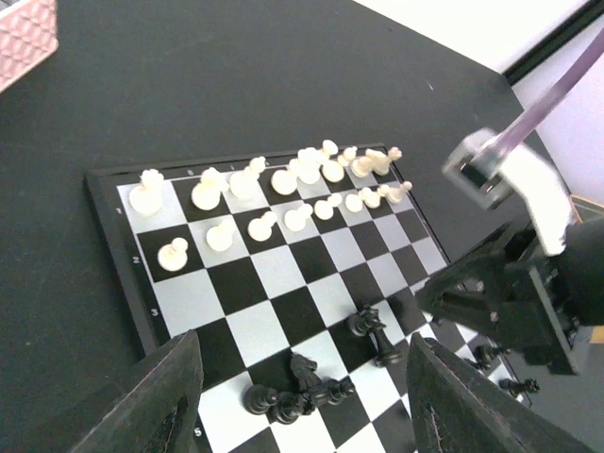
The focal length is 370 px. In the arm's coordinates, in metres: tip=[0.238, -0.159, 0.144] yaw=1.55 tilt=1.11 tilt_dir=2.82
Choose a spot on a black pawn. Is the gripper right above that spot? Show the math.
Black pawn: pixel (260, 398)
Spot straight below the gripper: (174, 412)
Offset right in the image ≈ 0.039 m
Offset up in the image ≈ 0.007 m
Image right, in the arm's axes = (cos(yaw), sin(yaw)) = (cos(1.55), sin(1.55)) = (0.021, 1.000)
Image up, in the arm's axes = (-sin(yaw), cos(yaw)) = (-1.000, 0.021)
Move = offset right * image right + offset up * image up = 0.039 * (0.021, 1.000) + 0.007 * (-1.000, 0.021) = (-0.006, 0.039) m
Target = tip + move = (0.238, -0.159) + (-0.006, 0.039) = (0.232, -0.120) m
Distance to move = sqrt((-0.006)^2 + 0.039^2) = 0.039 m
Lined up (within 0.02 m)? 0.039 >= 0.02, so no
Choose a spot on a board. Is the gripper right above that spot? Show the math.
Board: pixel (259, 301)
Spot straight below the gripper: (174, 412)
Offset right in the image ≈ 0.037 m
Offset up in the image ≈ 0.064 m
Image right, in the arm's axes = (cos(yaw), sin(yaw)) = (cos(1.55), sin(1.55)) = (0.021, 1.000)
Image up, in the arm's axes = (-sin(yaw), cos(yaw)) = (-1.000, 0.021)
Move = offset right * image right + offset up * image up = 0.037 * (0.021, 1.000) + 0.064 * (-1.000, 0.021) = (-0.063, 0.038) m
Target = tip + move = (0.238, -0.159) + (-0.063, 0.038) = (0.175, -0.121) m
Distance to move = sqrt((-0.063)^2 + 0.038^2) = 0.074 m
Lined up (within 0.02 m)? 0.074 >= 0.02, so no
